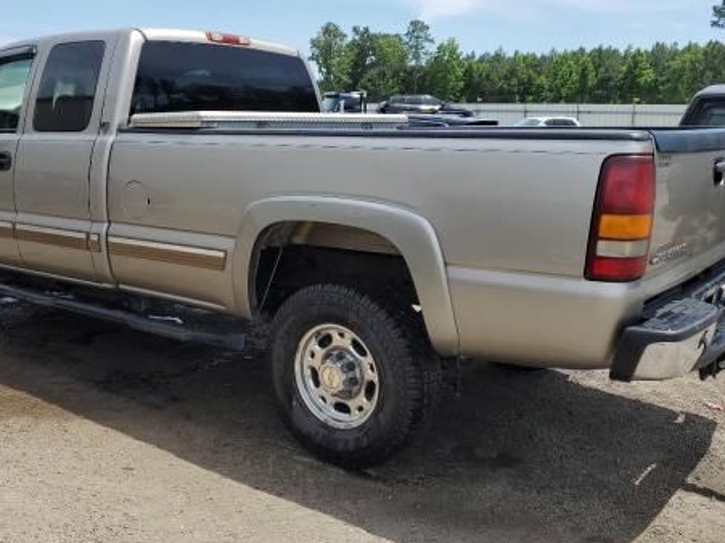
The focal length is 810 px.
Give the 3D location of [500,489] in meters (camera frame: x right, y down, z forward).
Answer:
(0.61, 0.96, 3.65)

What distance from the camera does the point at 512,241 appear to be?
308 centimetres

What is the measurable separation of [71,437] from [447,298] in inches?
82.1

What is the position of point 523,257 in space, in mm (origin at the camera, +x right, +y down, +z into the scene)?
(601, -52, 3081)

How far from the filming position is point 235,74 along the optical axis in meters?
5.10

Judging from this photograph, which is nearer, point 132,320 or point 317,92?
point 132,320

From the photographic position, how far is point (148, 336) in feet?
19.1

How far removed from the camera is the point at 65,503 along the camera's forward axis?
3360mm

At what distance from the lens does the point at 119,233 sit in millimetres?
4296

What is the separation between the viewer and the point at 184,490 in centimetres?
352

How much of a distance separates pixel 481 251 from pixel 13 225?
3.17m

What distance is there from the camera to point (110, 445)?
395 cm

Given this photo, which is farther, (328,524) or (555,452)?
(555,452)

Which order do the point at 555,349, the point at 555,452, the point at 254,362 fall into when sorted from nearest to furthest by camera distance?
the point at 555,349 → the point at 555,452 → the point at 254,362

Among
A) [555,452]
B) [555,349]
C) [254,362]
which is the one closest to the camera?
[555,349]

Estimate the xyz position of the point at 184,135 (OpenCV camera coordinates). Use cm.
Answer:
(-89, -68, 401)

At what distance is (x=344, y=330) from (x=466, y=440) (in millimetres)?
1001

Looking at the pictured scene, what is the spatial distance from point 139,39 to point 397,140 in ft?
6.43

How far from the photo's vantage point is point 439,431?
168 inches

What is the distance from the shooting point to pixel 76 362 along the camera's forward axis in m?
5.22

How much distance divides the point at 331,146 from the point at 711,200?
5.51ft

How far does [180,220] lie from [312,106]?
6.45 feet
